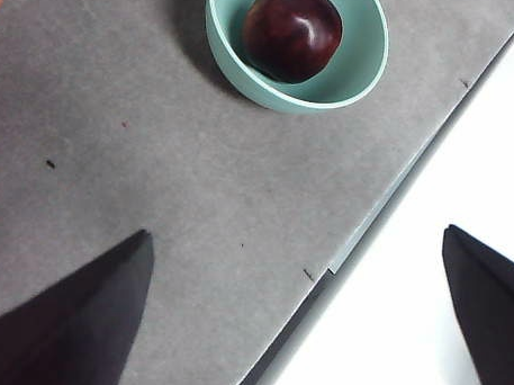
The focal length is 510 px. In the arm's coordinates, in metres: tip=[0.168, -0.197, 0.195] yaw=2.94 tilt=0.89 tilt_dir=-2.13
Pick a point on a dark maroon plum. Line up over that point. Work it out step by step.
Dark maroon plum: at (292, 23)
Spot straight below the gripper: (169, 311)
Offset right in the picture ~ 0.043 m
Offset up in the picture ~ 0.154 m
Picture right, in the arm's axes = (cos(yaw), sin(yaw)) = (cos(2.94), sin(2.94)) = (-0.980, 0.200)
Picture up, in the arm's axes = (-sin(yaw), cos(yaw)) = (-0.200, -0.980)
Move = offset right * picture right + offset up * picture up = 0.043 * (-0.980, 0.200) + 0.154 * (-0.200, -0.980) = (-0.073, -0.142) m
Target = tip + move = (0.168, -0.197) + (-0.073, -0.142) = (0.095, -0.339) m
Distance to move = sqrt((-0.073)**2 + (-0.142)**2) = 0.160 m
Already lined up (within 0.02 m)? 0.160 >= 0.02, so no
